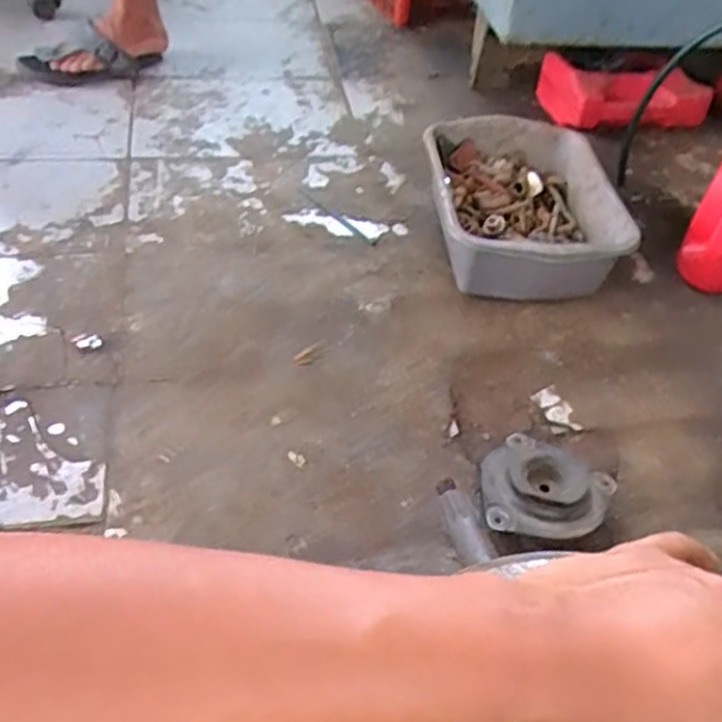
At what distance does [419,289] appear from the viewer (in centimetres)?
101.1

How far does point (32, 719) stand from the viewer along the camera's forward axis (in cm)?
18.4

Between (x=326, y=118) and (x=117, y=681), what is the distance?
1161 mm

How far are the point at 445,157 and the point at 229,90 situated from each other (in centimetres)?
42.8

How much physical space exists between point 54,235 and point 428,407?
0.567m

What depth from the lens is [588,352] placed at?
95.2cm

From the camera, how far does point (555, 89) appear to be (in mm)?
1253

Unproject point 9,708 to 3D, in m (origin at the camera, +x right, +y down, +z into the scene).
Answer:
(-0.086, 0.085, 0.181)

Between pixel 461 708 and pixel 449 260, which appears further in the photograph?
pixel 449 260

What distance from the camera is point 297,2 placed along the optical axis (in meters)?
1.399

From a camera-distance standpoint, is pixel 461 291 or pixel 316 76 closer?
pixel 461 291

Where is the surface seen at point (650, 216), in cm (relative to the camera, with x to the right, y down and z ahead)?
(45.0, -22.5, 114.9)

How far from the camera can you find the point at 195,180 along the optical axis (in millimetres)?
1121

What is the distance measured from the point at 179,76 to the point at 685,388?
3.076ft

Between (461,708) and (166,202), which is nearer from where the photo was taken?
(461,708)

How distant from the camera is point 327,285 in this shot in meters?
1.002

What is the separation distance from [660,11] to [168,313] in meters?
0.844

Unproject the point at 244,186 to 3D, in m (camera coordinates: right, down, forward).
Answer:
(-0.176, -0.264, 1.119)

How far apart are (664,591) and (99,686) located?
0.627ft

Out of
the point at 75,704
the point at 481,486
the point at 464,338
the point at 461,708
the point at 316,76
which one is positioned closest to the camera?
the point at 75,704

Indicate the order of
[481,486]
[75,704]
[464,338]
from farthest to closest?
1. [464,338]
2. [481,486]
3. [75,704]

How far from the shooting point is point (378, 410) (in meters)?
0.869

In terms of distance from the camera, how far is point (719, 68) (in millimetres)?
1221
